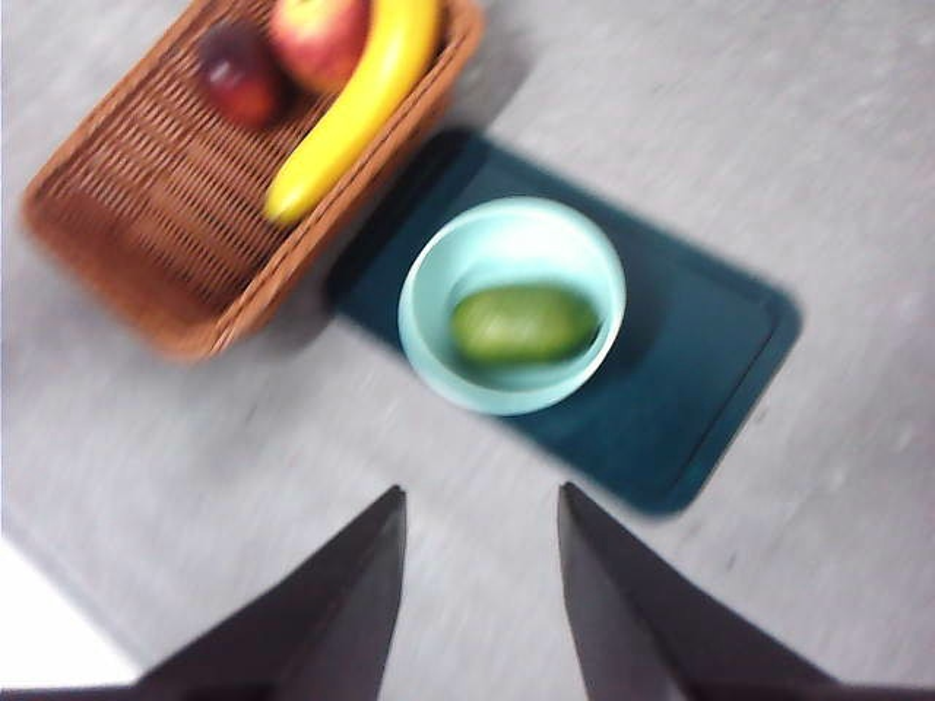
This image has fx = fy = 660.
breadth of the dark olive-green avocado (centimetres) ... 4.3
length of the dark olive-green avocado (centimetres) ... 8.3
